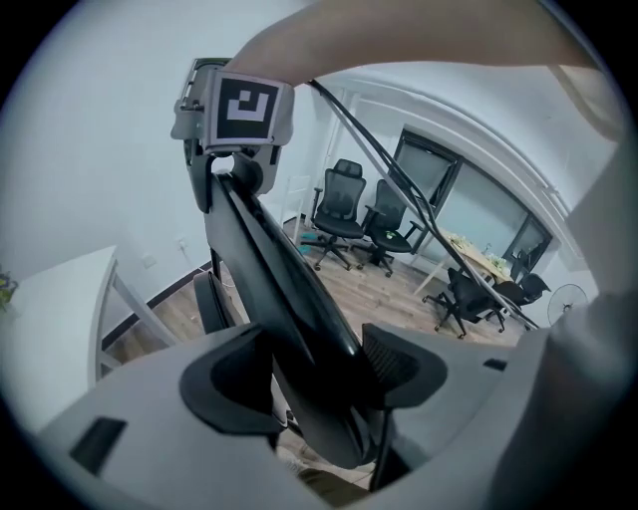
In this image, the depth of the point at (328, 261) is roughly 1755 mm.
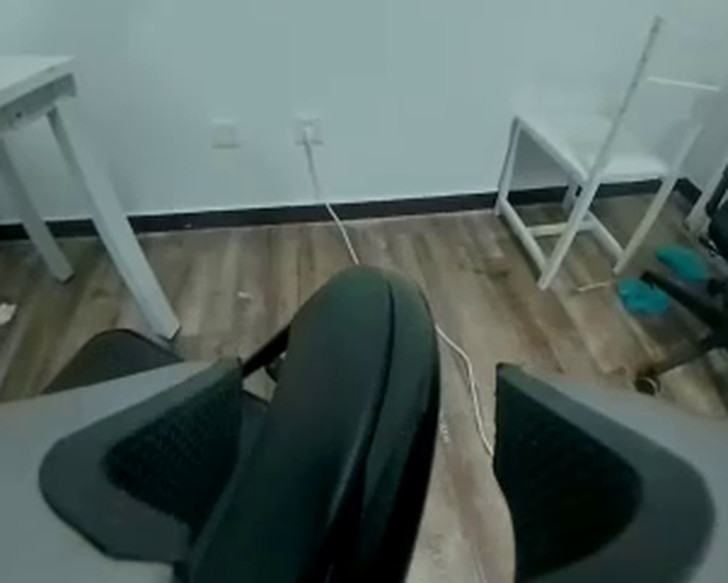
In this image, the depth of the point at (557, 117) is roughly 1051 mm.
